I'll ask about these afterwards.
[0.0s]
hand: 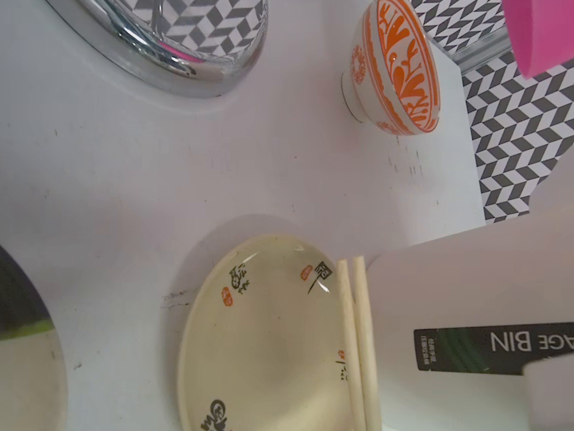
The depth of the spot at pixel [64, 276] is 142 mm.
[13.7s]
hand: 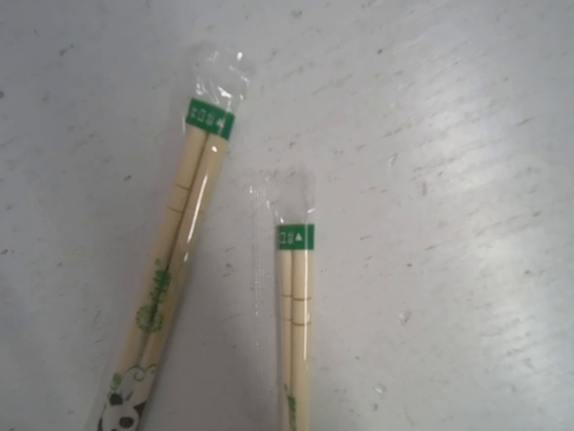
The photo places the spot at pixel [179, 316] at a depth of 97 mm.
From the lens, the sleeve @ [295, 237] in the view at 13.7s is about 92 mm away.
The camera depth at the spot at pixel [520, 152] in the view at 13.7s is 87 mm.
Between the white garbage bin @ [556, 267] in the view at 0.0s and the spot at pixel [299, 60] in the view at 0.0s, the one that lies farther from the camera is the spot at pixel [299, 60] in the view at 0.0s.
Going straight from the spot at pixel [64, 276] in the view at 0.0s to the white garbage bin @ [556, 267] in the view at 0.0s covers 252 mm.
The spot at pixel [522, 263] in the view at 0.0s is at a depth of 205 mm.
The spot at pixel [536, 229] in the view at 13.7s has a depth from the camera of 86 mm.
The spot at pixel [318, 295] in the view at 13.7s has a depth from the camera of 92 mm.
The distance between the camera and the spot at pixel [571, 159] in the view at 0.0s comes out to 242 mm.
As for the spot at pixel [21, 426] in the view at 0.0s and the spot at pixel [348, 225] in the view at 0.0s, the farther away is the spot at pixel [348, 225] in the view at 0.0s.
